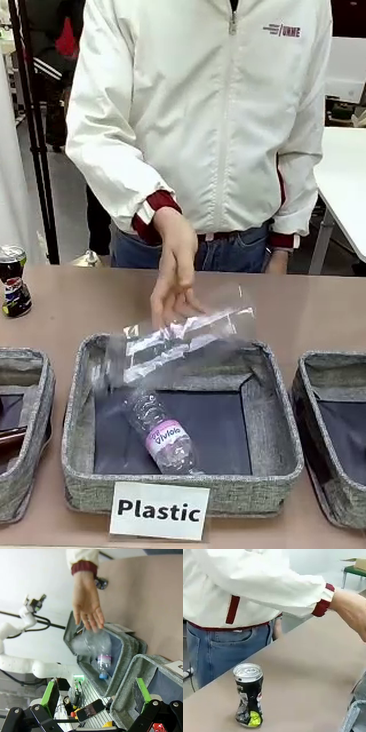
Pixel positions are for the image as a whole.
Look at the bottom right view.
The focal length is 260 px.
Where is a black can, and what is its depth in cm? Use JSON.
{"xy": [249, 695], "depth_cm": 48.9}
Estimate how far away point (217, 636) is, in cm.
73.5
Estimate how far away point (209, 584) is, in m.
0.653
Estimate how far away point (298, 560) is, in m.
2.912
